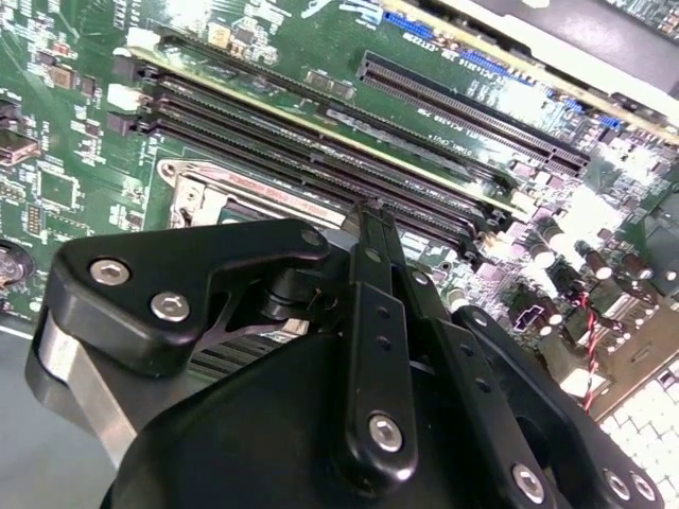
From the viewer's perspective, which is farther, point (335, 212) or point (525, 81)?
point (335, 212)

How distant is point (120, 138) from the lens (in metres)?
0.168

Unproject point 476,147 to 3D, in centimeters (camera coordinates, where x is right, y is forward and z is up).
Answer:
(5.3, 16.1, 4.0)

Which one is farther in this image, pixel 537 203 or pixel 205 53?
pixel 537 203

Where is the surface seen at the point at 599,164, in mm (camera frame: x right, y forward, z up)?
(101, 161, 34)

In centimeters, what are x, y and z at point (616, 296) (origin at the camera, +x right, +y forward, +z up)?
(11.8, 17.6, -1.9)

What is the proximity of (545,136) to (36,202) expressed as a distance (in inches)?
8.45

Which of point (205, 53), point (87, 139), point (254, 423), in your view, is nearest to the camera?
point (254, 423)

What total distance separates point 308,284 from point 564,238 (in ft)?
0.390

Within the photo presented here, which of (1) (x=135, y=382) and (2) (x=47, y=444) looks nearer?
(1) (x=135, y=382)

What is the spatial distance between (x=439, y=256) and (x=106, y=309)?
146mm

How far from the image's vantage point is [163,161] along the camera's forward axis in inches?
6.70

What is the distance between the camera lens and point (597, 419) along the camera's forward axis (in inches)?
7.20

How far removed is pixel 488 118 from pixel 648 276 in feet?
0.324

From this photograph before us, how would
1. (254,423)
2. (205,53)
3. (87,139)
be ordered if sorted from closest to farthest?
1. (254,423)
2. (205,53)
3. (87,139)

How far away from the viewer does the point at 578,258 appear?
0.183 meters

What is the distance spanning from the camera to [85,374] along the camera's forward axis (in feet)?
0.231

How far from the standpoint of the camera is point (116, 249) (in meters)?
0.078

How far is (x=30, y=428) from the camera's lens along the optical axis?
7.39 inches

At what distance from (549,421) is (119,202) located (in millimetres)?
179

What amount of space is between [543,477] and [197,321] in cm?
6.3

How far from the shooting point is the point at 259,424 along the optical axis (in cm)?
6.4

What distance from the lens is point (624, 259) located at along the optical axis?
18.0cm
